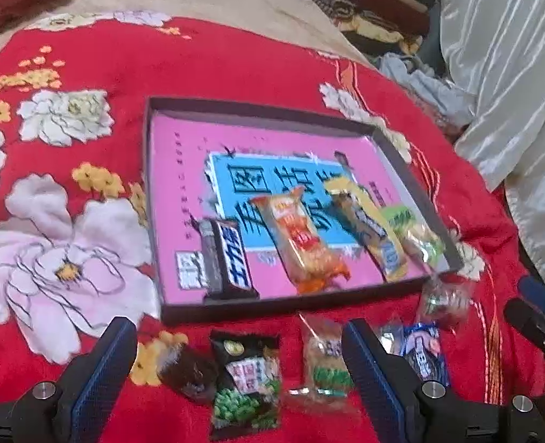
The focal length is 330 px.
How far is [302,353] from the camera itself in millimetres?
221

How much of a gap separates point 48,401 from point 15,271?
0.173 m

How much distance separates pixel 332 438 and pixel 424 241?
206 mm

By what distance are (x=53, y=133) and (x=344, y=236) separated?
288mm

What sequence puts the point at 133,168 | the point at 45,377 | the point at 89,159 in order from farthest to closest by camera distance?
the point at 133,168 > the point at 89,159 > the point at 45,377

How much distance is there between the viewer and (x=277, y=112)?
1.229 ft

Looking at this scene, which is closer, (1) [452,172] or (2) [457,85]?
(1) [452,172]

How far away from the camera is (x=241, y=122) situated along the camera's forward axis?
1.193ft

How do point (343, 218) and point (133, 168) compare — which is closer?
point (133, 168)

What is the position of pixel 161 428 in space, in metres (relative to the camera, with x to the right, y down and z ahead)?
(-0.062, 0.121, 0.158)

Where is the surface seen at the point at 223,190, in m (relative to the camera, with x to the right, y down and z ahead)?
(-0.044, -0.028, 0.298)

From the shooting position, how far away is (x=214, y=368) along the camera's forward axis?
183 mm

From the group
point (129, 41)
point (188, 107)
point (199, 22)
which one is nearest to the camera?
point (188, 107)

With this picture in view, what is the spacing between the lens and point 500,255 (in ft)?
1.393

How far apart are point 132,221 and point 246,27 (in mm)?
618

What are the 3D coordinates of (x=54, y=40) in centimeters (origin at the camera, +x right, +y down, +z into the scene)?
(-32.2, -28.2, 36.9)

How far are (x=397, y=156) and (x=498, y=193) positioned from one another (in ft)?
4.434

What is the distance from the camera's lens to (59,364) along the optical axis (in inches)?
6.01

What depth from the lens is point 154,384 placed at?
172 millimetres

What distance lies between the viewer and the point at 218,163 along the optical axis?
1.040ft

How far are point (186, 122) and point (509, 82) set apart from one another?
156.7 centimetres

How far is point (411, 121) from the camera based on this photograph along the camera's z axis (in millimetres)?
570

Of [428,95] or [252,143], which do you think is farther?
[428,95]
